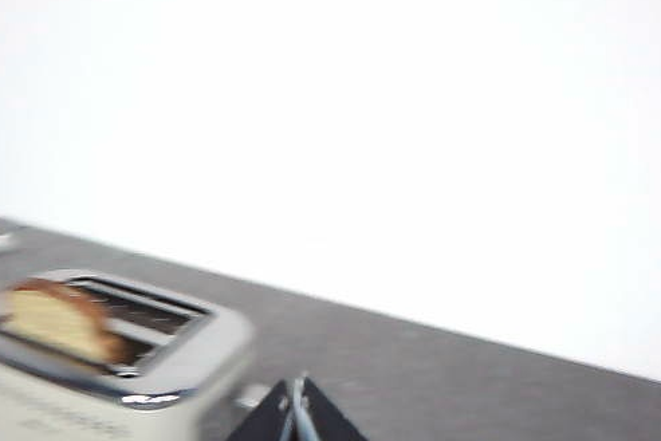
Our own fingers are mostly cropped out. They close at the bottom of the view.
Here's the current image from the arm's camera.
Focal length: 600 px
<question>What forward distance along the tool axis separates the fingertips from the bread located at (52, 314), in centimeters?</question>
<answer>34.0 cm.</answer>
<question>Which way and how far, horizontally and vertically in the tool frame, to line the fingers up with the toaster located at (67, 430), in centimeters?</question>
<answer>Left by 18.0 cm, down by 21.5 cm.</answer>
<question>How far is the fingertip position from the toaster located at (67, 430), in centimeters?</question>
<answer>41.1 cm.</answer>
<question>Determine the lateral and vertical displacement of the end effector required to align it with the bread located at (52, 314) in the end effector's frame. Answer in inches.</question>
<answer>Left by 7.7 in, down by 5.2 in.</answer>
